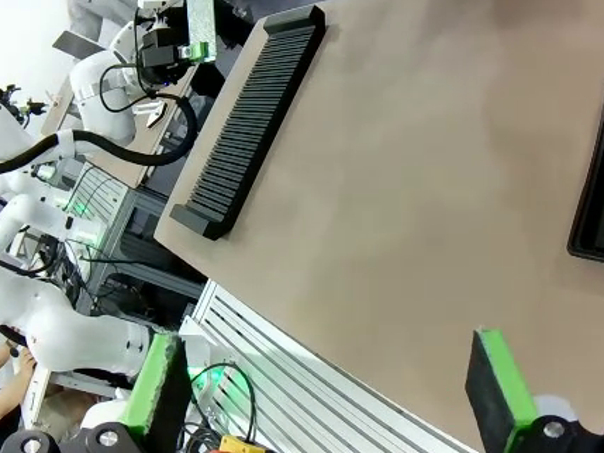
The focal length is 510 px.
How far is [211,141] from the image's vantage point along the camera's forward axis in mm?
1087

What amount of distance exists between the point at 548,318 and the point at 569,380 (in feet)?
0.206

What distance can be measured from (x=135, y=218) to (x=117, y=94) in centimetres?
166.0

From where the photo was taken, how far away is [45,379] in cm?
201.1

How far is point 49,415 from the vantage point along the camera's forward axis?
212.4 centimetres

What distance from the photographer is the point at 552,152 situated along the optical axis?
0.479 metres

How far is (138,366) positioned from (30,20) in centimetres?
437.1

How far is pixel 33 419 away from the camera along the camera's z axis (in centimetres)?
198.1

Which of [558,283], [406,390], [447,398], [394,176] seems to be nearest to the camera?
[558,283]

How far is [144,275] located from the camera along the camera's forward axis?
80.16 inches

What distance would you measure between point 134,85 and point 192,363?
22.44 inches

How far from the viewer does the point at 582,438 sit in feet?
0.301

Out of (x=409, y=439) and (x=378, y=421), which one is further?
(x=378, y=421)

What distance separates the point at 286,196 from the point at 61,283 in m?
1.755

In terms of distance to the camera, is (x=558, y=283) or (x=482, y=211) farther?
(x=482, y=211)

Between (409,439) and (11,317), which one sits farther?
(11,317)

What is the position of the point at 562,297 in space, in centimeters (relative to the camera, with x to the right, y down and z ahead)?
(23.8, 6.8, 42.1)

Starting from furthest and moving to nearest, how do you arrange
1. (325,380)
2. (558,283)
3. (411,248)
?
(325,380), (411,248), (558,283)

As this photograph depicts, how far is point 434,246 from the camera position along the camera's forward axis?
0.559m

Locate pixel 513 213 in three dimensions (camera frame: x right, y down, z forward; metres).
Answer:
(0.218, -0.012, 0.493)

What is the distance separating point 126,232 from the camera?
2.318 meters

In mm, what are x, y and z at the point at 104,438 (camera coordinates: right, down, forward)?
(-43, 47, 99)

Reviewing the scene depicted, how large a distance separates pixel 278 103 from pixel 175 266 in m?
1.620
